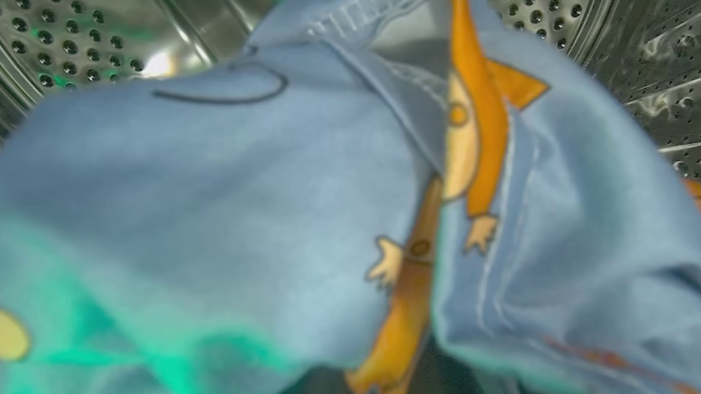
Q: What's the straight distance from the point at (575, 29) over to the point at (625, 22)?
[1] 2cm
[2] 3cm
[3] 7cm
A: 2
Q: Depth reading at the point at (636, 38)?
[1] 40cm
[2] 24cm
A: 2
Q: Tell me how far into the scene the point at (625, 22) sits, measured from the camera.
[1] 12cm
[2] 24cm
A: 2
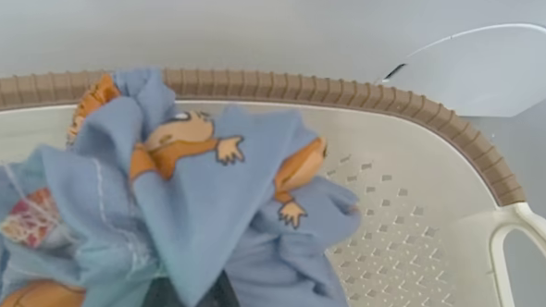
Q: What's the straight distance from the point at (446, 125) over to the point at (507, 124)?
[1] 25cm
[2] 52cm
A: 1
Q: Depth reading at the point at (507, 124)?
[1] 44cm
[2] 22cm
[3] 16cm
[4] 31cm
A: 1
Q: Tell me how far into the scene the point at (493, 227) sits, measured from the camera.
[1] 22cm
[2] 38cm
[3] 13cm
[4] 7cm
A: 1
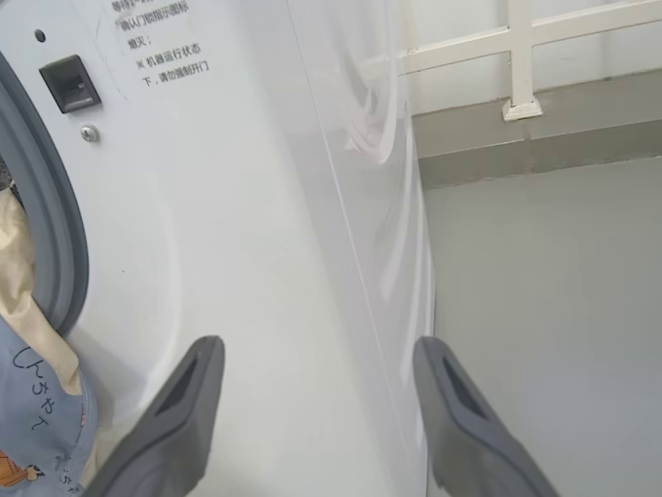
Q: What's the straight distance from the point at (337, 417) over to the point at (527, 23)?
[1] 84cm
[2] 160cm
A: 1
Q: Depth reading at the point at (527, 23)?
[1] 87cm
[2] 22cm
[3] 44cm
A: 1
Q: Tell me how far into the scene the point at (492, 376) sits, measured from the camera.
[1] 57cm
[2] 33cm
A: 1
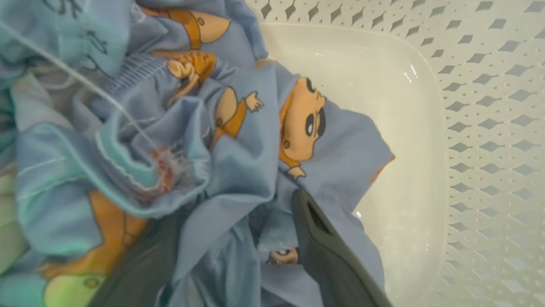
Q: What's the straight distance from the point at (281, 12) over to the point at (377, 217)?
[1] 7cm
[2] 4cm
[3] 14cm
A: 3
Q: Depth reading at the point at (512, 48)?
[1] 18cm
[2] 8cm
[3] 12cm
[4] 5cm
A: 3
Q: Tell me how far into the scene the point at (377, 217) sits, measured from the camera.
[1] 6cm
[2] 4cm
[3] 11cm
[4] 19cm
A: 4
